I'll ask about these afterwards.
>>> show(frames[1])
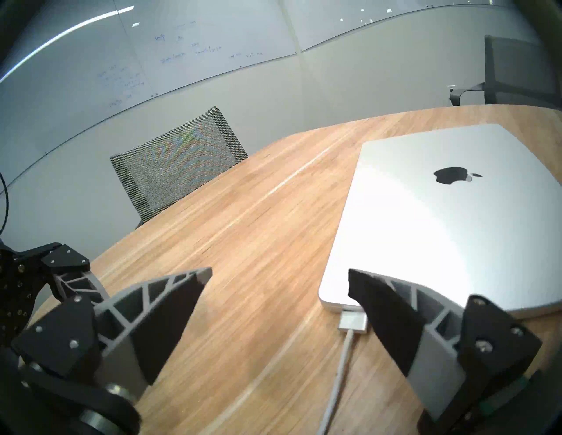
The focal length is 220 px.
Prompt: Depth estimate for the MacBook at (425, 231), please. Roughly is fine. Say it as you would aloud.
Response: Fifteen centimetres

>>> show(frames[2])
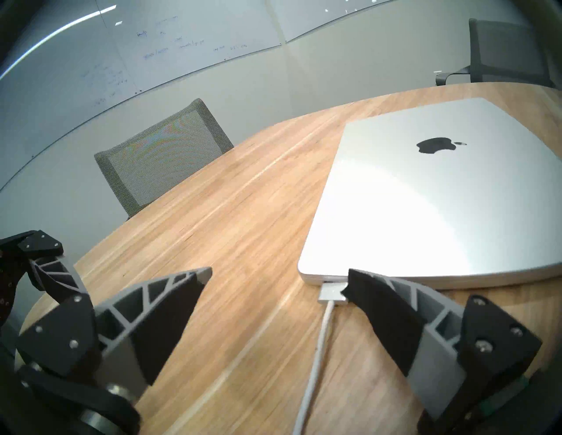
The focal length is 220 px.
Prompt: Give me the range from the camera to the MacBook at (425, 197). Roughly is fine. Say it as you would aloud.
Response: Fourteen centimetres

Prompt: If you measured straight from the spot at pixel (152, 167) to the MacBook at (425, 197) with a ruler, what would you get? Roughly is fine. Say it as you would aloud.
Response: Eighty-two centimetres

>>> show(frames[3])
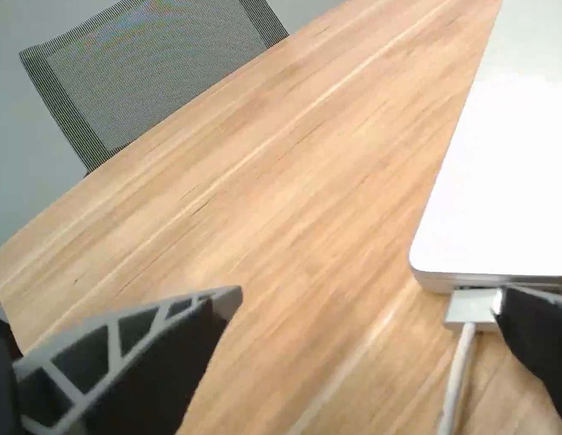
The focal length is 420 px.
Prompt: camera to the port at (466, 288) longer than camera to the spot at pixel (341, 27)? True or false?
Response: False

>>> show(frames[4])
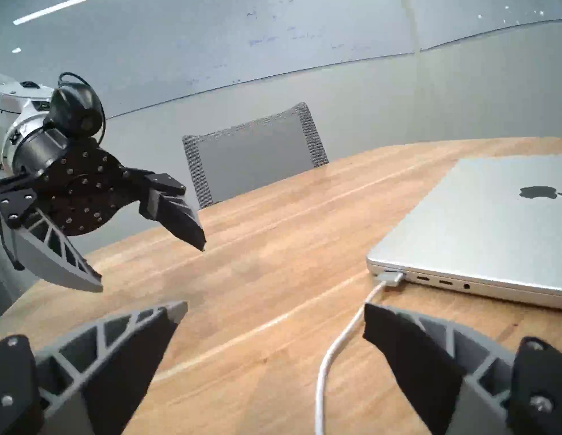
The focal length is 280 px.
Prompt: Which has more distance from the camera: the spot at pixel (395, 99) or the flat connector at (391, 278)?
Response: The spot at pixel (395, 99)

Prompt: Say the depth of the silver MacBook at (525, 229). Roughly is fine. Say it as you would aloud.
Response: Eighteen centimetres

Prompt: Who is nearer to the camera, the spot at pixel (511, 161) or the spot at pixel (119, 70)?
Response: The spot at pixel (511, 161)

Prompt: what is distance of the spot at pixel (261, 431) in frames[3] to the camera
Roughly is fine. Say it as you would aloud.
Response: Fourteen centimetres

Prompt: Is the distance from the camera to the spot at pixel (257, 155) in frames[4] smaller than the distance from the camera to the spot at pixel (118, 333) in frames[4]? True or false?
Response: False

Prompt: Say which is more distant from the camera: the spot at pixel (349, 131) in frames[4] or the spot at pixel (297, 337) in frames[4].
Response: The spot at pixel (349, 131) in frames[4]

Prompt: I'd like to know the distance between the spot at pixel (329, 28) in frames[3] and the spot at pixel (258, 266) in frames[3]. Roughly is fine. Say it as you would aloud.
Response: Forty-five centimetres

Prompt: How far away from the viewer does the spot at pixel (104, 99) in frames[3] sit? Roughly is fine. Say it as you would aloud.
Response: Seventy-eight centimetres

